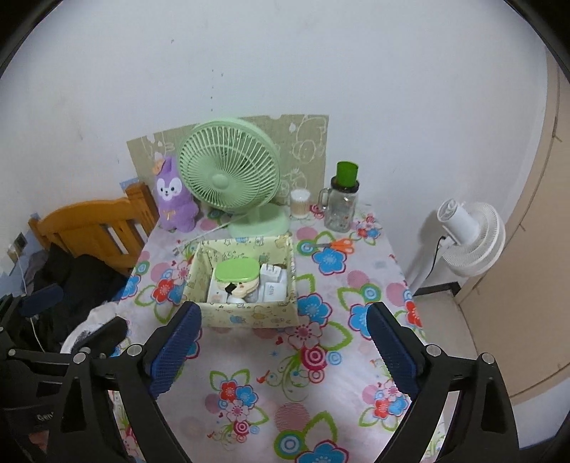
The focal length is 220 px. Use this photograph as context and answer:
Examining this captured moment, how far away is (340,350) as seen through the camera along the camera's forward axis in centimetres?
36.0

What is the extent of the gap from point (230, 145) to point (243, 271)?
237mm

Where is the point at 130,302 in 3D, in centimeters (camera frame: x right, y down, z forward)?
(-37.7, 14.6, 43.4)

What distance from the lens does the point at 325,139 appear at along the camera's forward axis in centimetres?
54.3

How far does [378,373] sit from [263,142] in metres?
0.46

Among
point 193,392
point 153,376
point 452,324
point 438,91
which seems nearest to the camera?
point 153,376

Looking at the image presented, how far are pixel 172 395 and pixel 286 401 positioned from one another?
20.9cm

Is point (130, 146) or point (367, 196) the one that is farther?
point (367, 196)

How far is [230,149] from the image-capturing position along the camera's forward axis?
13.37 inches

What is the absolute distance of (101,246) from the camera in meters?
0.74

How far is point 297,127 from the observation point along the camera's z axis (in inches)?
20.45

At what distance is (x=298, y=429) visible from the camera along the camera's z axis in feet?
0.85

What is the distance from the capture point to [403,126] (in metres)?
0.50

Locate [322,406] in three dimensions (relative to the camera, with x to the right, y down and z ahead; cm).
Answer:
(6.5, 27.1, 28.8)

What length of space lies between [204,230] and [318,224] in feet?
1.08

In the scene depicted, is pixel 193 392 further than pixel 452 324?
No

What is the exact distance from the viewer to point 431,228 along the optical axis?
782mm

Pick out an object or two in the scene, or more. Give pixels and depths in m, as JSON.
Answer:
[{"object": "flowery table", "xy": [321, 373], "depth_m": 0.332}, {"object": "green fan", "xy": [229, 170], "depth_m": 0.368}, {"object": "paper box", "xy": [250, 314], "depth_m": 0.346}, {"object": "flat green lid", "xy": [238, 270], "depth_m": 0.425}, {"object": "purple plush bunny", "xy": [175, 198], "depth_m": 0.546}]
